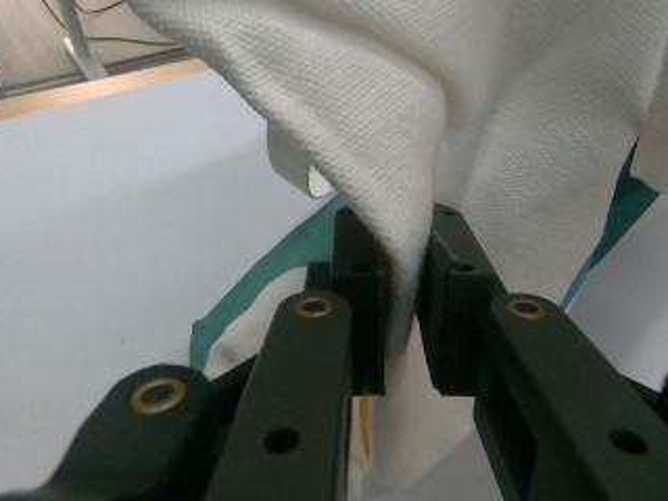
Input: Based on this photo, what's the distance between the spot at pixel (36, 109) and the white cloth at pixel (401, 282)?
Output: Somewhere around 39.3 centimetres.
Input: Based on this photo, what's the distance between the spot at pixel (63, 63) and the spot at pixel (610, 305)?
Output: Somewhere around 180.0 centimetres.
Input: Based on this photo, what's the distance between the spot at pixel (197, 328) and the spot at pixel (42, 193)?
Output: Somewhere around 16.3 centimetres.
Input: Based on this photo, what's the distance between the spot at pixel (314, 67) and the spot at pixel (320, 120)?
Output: Somewhere around 0.9 centimetres.
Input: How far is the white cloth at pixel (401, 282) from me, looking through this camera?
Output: 9.4 centimetres.
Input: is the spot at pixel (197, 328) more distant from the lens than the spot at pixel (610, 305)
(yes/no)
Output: No
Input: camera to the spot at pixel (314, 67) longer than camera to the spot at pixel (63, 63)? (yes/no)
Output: No
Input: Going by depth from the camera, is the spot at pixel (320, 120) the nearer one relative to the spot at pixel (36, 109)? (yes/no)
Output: Yes
